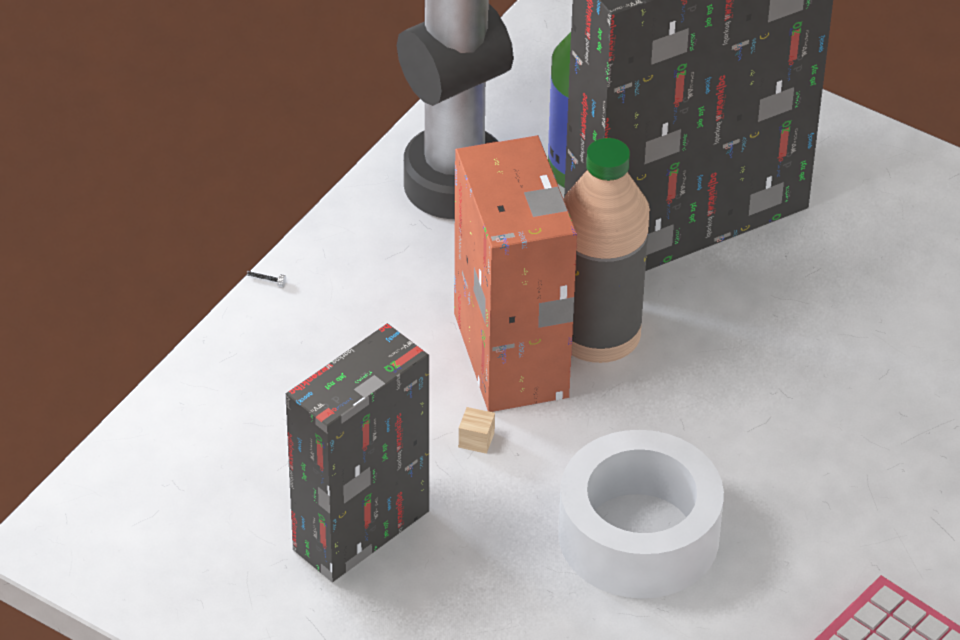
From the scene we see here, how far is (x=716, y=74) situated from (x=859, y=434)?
0.28 metres

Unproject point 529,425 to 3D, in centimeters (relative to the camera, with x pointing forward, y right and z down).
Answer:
(233.8, 3.6, 7.6)

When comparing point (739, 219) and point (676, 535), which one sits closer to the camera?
point (676, 535)

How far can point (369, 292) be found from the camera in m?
2.43

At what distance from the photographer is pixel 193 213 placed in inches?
147.26

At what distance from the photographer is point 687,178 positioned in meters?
2.40

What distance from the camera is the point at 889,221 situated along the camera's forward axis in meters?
2.49

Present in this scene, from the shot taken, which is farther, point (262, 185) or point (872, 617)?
point (262, 185)

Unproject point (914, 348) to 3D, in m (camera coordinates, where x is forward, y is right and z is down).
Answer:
(2.395, 0.321, 0.021)

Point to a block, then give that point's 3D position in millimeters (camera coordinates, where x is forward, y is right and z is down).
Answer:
[476, 430], at (2306, -2, 79)

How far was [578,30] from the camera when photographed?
2.29 m

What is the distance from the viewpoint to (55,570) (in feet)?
7.35

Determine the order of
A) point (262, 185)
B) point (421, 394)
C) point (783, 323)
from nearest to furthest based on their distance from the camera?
point (421, 394) → point (783, 323) → point (262, 185)

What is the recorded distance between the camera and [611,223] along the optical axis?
7.498 feet

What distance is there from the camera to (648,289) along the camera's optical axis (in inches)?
95.82

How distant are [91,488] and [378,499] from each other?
218 millimetres

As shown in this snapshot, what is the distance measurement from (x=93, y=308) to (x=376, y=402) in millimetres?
1533

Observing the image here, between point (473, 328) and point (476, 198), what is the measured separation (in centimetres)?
12.7
